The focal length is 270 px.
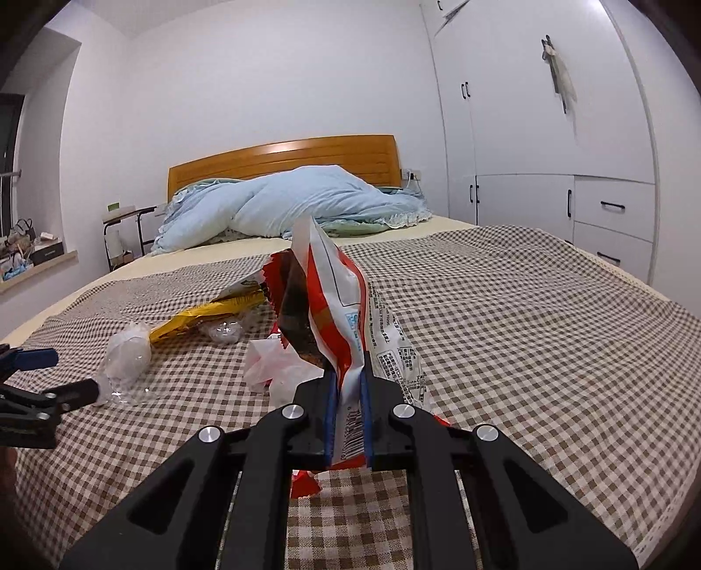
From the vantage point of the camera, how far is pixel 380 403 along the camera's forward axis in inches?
3.13

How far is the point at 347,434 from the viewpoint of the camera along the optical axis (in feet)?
0.32

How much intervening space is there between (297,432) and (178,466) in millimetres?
36

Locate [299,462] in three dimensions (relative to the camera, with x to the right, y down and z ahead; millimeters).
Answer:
(-13, 45, 61)

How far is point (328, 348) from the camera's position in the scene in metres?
0.10

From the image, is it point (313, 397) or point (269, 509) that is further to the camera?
point (313, 397)

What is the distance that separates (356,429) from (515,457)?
0.06 meters

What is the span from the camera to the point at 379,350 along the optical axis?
0.11 meters

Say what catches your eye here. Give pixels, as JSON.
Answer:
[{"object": "bed", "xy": [526, 329]}]

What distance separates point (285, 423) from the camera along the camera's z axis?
68 millimetres

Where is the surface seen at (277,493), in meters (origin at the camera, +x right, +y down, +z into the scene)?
(-0.015, 0.044, 0.046)

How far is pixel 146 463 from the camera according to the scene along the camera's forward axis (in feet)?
0.38

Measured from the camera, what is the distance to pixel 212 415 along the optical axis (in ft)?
0.55

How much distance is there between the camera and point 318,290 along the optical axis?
0.346 ft

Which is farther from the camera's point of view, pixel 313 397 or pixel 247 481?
pixel 313 397

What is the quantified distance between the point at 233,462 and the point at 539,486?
0.269 feet

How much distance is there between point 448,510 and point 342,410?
0.06 m
